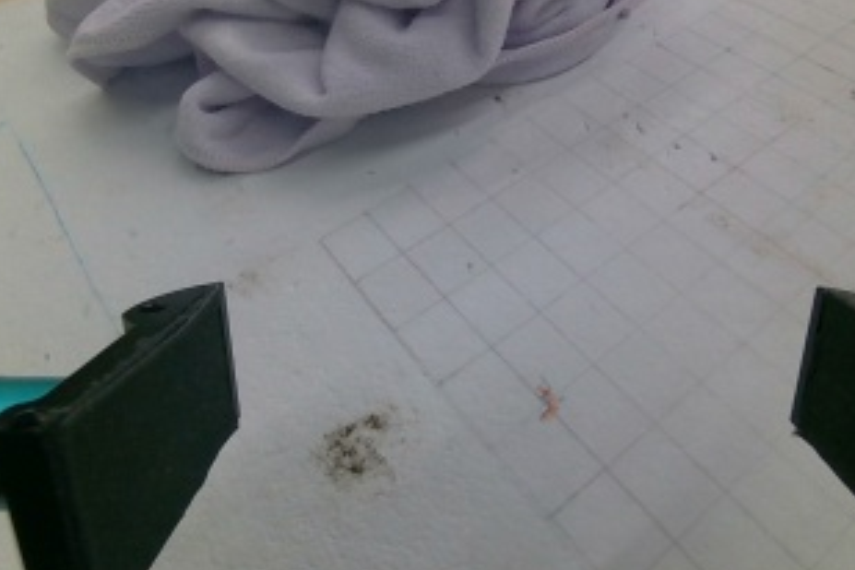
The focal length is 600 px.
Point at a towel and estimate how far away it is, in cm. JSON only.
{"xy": [338, 40], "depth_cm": 21.0}
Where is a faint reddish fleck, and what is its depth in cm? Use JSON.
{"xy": [549, 399], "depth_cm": 17.2}
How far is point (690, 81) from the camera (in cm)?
25.5
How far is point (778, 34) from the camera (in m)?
0.27
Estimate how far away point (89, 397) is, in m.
0.06
